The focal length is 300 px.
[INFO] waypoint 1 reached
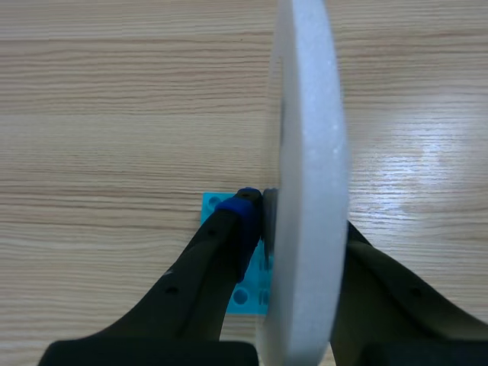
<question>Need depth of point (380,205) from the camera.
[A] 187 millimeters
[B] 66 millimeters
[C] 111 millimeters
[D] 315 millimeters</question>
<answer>A</answer>
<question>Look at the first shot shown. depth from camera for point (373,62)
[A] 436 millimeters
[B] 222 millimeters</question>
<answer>B</answer>
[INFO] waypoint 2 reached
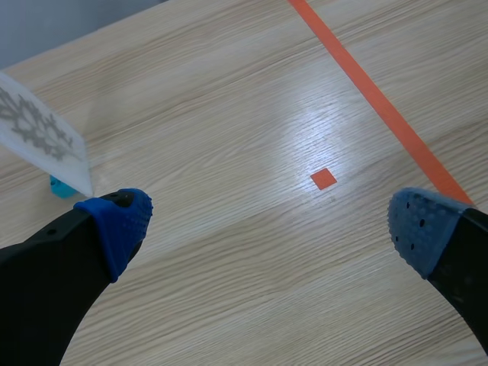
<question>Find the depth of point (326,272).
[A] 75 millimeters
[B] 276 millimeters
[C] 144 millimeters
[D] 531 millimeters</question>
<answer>B</answer>
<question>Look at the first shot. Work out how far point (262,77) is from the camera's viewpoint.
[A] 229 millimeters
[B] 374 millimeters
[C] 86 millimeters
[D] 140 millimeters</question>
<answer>A</answer>
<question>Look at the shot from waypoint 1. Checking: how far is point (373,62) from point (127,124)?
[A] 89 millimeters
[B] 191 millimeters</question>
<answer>B</answer>
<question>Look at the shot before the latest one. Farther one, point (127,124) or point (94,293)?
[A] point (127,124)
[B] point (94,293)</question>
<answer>A</answer>
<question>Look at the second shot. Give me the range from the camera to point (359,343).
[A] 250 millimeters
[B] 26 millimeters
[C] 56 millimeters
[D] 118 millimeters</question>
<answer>A</answer>
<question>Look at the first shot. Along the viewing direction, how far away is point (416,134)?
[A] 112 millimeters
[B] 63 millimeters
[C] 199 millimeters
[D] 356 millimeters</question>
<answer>C</answer>
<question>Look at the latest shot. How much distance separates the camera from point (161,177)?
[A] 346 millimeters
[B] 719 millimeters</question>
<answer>A</answer>
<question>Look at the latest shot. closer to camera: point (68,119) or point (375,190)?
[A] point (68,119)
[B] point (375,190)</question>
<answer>B</answer>
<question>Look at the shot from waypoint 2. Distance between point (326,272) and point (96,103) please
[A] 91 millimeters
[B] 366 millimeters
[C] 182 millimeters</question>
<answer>B</answer>
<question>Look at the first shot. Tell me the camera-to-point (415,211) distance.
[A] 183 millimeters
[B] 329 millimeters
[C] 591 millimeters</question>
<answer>A</answer>
